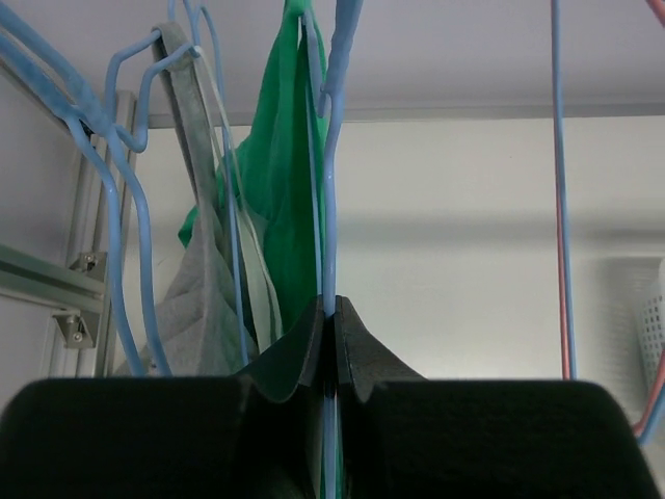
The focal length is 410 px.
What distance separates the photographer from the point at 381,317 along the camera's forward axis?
537 mm

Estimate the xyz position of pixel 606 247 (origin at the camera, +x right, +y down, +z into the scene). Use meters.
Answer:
(0.381, -0.011, 0.567)

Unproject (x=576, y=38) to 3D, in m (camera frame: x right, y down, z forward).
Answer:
(0.311, -0.279, 0.519)

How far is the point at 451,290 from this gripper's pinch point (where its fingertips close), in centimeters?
43.0

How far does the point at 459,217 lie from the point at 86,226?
0.509 m

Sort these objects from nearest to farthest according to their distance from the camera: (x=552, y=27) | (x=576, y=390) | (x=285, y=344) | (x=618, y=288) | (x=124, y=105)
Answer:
1. (x=576, y=390)
2. (x=285, y=344)
3. (x=552, y=27)
4. (x=618, y=288)
5. (x=124, y=105)

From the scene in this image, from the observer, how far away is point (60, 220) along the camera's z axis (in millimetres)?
583

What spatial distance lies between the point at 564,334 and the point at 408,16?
44.5cm

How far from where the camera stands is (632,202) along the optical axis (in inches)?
23.14

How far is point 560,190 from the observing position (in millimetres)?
585

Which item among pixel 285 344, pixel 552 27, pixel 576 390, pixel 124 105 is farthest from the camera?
pixel 124 105

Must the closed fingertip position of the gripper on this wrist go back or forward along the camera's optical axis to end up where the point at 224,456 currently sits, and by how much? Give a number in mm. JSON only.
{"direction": "back", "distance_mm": 116}

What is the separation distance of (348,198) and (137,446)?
56.4cm

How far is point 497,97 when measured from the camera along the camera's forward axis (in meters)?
0.621

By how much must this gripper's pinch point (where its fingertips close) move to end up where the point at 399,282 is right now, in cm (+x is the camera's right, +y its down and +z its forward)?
(8.9, 1.8, 40.1)

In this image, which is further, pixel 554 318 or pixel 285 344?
pixel 554 318

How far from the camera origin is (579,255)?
1.849ft

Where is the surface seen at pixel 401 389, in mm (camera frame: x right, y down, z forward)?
(6, 11, 34)

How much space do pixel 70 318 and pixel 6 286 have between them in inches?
4.74

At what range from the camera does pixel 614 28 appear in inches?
19.94

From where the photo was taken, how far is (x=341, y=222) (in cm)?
57.3

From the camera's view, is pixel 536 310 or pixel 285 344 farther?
pixel 536 310

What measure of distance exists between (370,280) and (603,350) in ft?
1.038

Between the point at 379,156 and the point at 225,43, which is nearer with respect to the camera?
the point at 225,43

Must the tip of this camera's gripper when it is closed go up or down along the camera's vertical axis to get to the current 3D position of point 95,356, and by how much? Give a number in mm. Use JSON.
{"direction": "down", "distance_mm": 102}

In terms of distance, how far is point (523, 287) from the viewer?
1.803 ft

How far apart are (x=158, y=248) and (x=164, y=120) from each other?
209 millimetres
